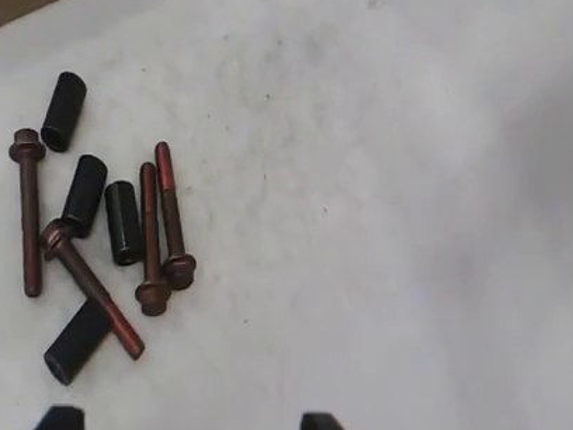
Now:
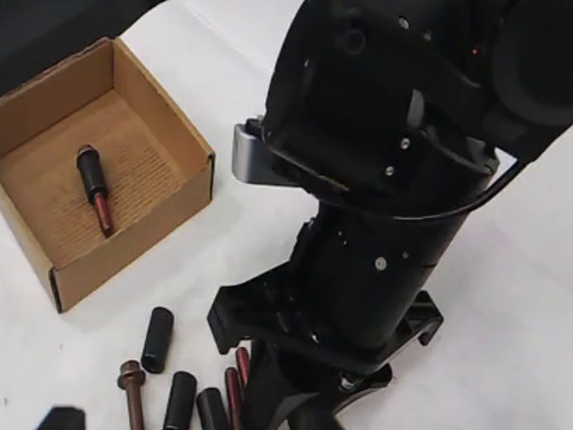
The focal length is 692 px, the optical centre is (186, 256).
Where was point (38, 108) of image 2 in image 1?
out of view
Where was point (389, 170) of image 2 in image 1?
moved
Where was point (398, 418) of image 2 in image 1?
[327, 242]
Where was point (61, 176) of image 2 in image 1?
out of view
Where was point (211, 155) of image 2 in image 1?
out of view
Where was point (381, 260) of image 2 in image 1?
moved
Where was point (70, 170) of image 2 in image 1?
out of view
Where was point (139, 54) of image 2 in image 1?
out of view
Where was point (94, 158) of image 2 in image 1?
out of view
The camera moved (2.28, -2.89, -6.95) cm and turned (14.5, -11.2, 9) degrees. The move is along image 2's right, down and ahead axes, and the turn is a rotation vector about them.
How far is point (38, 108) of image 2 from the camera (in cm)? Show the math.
Same point in image 1: out of view, so can't triangulate
Estimated depth ≈ 53.7 cm
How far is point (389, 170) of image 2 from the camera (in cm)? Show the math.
Same point in image 1: it moved, so can't triangulate
Estimated depth ≈ 25.8 cm
